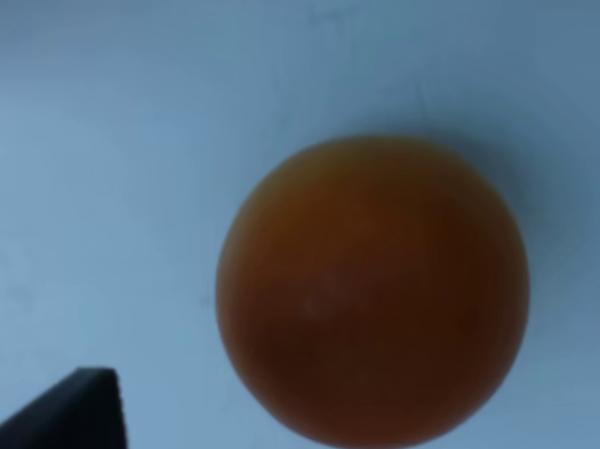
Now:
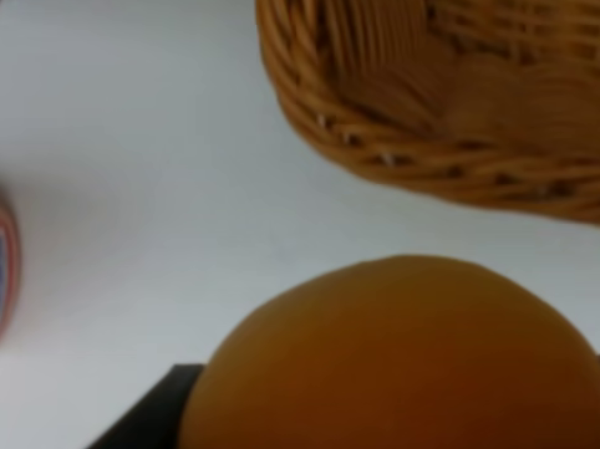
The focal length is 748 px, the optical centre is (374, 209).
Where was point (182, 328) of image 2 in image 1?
[191, 101]
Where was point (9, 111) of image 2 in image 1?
out of view
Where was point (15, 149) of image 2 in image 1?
out of view
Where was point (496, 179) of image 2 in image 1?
out of view
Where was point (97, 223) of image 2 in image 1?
out of view
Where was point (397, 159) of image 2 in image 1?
out of view
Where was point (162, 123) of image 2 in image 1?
out of view
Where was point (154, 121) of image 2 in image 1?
out of view
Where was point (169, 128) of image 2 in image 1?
out of view
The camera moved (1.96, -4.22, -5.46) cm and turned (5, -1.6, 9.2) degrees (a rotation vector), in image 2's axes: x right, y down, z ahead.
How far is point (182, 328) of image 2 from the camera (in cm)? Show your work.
Match in image 1: (191, 101)
Lens distortion: small
With the camera's turn undone = (191, 101) rotated by (-5, 1.6, -9.2) degrees = (205, 196)
Shift in y = 196 - 328 = -132 px
Pixels from centre = 196 - 209 = -13 px
Depth = (focal length * move down - pixels from centre * move ahead) / shift = (748 * (-4.22) - (-13) * (-5.46)) / (-132) = (-3156.56 - 70.98) / (-132) = -3227.54 / (-132) = 24.5 cm
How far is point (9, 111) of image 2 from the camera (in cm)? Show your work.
Match in image 1: out of view, so can't triangulate
Estimated depth: about 23.7 cm
